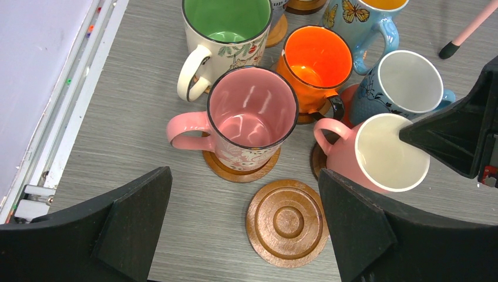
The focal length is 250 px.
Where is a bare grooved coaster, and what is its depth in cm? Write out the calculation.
Position in the image: (286, 224)
Edge pixels: (275, 181), (296, 266)
Size in the image = sqrt((296 - 275)^2 + (266 - 181)^2) = 88 px
Real size: about 10.7 cm
Depth = focal length * real size / size in the image = 250 * 10.7 / 88 = 30.4 cm
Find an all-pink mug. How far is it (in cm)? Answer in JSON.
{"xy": [248, 120], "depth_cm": 34.0}
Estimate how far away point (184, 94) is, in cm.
28.9
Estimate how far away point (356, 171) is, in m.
0.26
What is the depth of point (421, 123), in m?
0.25
